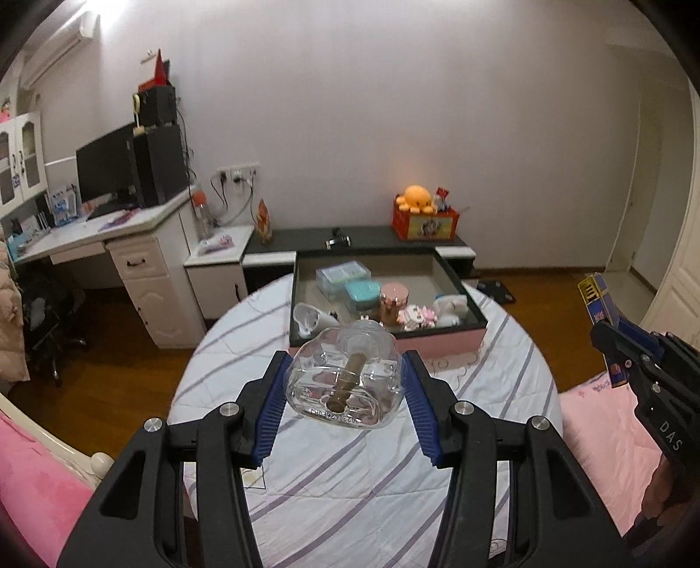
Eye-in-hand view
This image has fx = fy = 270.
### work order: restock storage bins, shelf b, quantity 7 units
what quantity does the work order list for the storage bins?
the work order lists 7 units.

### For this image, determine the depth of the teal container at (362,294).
0.431 m.

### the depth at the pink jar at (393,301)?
0.393 m.

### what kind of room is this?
looks like a bedroom

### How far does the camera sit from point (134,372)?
1.068 m.

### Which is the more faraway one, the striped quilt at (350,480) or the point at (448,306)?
The point at (448,306).

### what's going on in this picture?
a gripper is holding a clear plastic item over a table with a striped quilted cover in a bedroom, with an open box of small things behind it and a desk with a computer off to the left.

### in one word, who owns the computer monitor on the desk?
unknown

